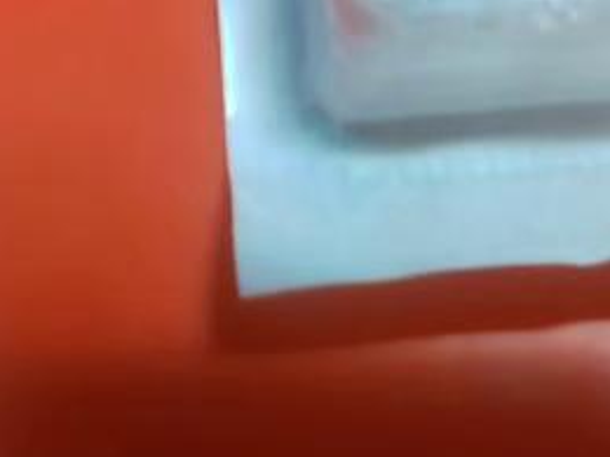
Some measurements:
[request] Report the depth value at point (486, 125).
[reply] 15.5 cm
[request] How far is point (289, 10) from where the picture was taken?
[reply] 16.2 cm
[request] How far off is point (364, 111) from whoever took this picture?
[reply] 15.3 cm
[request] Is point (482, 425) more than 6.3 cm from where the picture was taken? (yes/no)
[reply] yes
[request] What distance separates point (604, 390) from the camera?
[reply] 14.8 cm
